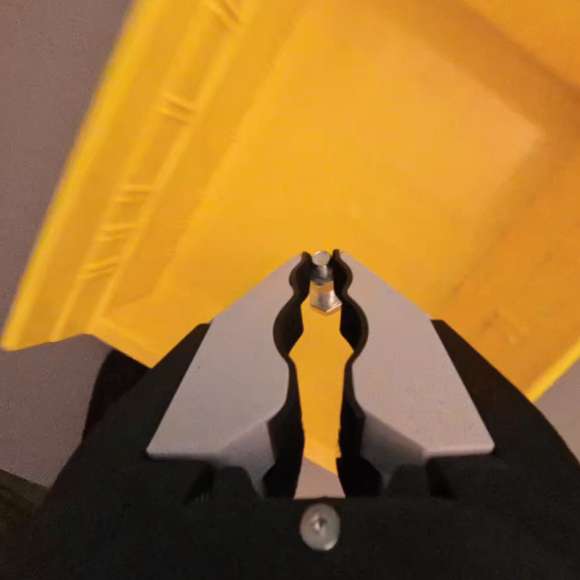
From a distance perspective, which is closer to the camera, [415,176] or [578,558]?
[578,558]

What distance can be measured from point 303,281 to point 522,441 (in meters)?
0.082

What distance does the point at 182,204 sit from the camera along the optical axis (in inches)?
8.87

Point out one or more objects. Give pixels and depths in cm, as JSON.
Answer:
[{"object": "yellow bin", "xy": [404, 95], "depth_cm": 20.2}]

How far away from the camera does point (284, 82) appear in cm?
21.4

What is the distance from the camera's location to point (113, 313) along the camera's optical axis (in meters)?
0.236

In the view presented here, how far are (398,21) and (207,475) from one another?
9.49 inches

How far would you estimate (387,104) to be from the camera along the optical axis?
20.6cm

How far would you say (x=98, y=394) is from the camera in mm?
290

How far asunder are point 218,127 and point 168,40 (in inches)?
2.62

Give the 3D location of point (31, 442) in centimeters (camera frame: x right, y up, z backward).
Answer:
(-23.2, -13.9, -34.6)

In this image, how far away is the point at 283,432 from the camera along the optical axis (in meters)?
0.073

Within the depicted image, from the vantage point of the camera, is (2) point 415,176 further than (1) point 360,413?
Yes

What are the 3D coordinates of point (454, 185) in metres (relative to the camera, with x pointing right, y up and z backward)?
(0.106, 0.067, -0.210)

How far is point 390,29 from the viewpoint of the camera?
0.639 ft

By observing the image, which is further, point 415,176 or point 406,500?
point 415,176

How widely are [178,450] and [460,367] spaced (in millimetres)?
62

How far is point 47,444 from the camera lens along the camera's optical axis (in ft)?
1.126
